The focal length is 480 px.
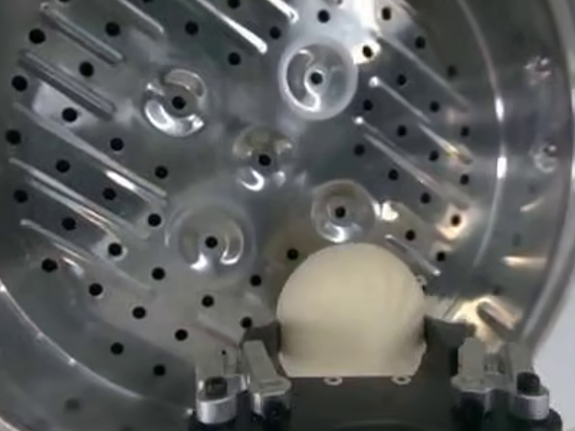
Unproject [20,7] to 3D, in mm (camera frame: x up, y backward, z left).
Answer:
(95, -229, 121)

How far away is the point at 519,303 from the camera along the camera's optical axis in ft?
0.745

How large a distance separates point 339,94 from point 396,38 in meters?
0.045

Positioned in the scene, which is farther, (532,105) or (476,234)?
(476,234)

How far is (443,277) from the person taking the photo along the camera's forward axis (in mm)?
269

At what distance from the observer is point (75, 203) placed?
0.809 ft

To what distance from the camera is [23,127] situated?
239 mm

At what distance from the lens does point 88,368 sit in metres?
0.255

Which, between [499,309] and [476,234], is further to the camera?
[476,234]

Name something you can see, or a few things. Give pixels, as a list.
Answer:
- bun (350, 313)

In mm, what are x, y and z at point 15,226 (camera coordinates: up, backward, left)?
(-5, -245, 133)

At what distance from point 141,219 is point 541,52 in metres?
0.215

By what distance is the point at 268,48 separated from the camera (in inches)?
9.76

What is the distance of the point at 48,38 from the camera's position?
0.234m

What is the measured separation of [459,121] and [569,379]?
374mm

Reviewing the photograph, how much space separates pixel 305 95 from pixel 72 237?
139mm

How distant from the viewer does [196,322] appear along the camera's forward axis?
0.860 feet
